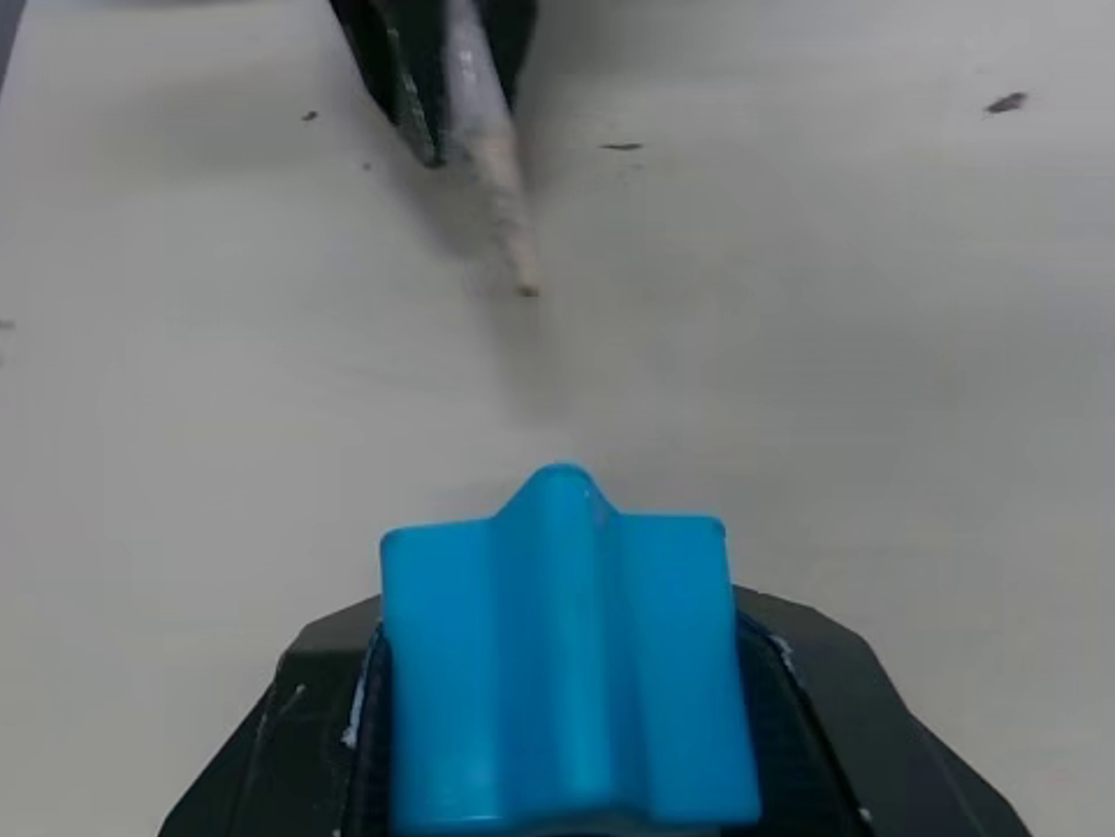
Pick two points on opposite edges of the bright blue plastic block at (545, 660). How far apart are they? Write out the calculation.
Physical span ≈ 3.0 cm
Endpoints: (393, 669), (733, 651)
Span in the image = √((733 − 393)² + (669 − 651)²) = 340 px
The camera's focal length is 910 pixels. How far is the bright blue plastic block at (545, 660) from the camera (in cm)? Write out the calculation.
Distance from the camera = focal length × physical span ÷ span in the image = 910 × 3.0 ÷ 340 = 8.0 cm
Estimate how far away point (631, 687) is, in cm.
7.5
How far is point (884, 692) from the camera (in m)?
0.071
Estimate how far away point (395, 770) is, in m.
0.077
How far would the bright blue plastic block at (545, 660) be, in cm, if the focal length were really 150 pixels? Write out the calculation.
Distance from the camera = focal length × physical span ÷ span in the image = 150 × 3.0 ÷ 340 = 1.3 cm
